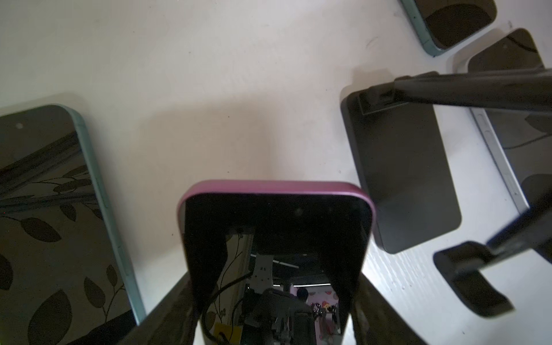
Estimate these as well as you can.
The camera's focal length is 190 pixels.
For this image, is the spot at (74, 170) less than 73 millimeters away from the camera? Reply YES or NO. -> NO
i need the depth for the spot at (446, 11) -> It's about 152 millimeters away.
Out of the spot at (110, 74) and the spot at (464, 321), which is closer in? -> The spot at (110, 74) is the nearer one.
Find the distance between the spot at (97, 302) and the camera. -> 112 millimeters.
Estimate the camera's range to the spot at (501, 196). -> Around 161 millimeters.
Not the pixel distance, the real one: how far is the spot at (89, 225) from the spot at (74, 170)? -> Best guess: 32 millimeters.
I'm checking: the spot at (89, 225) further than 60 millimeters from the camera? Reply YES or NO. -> YES
